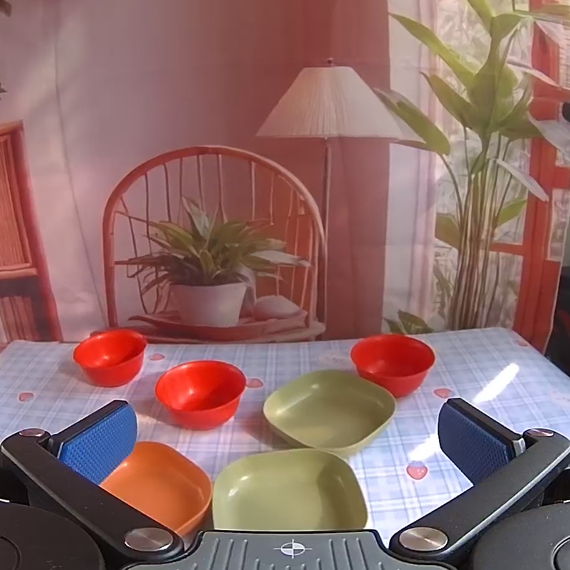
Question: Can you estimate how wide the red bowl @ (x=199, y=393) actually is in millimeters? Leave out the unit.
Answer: 112

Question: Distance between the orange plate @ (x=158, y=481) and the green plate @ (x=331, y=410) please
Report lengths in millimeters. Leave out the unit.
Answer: 241

